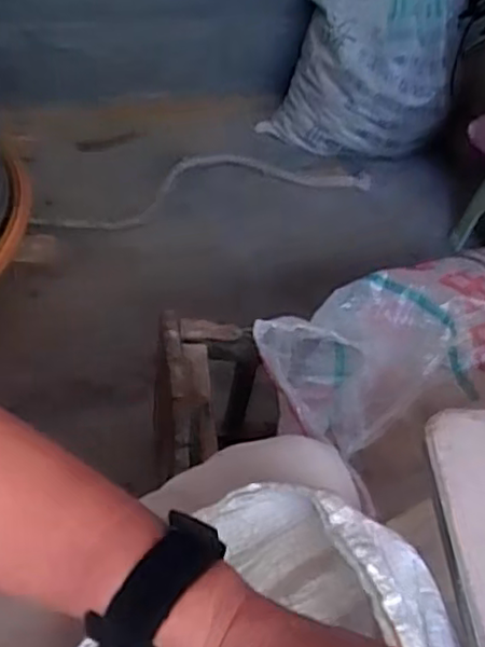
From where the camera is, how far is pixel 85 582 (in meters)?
0.27

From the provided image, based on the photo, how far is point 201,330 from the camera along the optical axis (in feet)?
2.73

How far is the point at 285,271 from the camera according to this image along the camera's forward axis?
1.43 meters

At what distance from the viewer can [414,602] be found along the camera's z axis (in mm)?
378

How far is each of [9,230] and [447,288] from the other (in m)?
0.84

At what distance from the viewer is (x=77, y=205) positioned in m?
1.39

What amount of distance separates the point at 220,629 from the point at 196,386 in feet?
1.72

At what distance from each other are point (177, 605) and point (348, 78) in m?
1.38

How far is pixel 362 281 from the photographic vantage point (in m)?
0.67

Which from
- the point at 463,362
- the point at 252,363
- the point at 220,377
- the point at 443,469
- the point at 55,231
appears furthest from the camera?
the point at 55,231

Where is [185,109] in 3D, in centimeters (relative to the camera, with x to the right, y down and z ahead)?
(-12.1, -44.3, 158.3)

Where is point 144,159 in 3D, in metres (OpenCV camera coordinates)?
(-0.204, -0.334, 1.545)

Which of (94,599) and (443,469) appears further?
(443,469)

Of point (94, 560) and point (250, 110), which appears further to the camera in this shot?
point (250, 110)

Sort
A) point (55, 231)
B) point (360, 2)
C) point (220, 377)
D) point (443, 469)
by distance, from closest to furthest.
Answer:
point (443, 469), point (220, 377), point (55, 231), point (360, 2)

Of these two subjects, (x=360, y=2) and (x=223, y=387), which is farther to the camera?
(x=360, y=2)

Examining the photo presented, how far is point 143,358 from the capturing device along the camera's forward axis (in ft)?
3.60

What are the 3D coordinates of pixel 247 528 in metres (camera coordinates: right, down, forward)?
(0.003, 0.114, 0.391)

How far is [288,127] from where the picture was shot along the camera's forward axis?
5.228ft

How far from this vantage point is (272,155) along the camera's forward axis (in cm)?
161.7

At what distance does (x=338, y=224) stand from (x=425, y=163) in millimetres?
278

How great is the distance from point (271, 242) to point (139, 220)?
0.859 feet

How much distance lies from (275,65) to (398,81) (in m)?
0.33
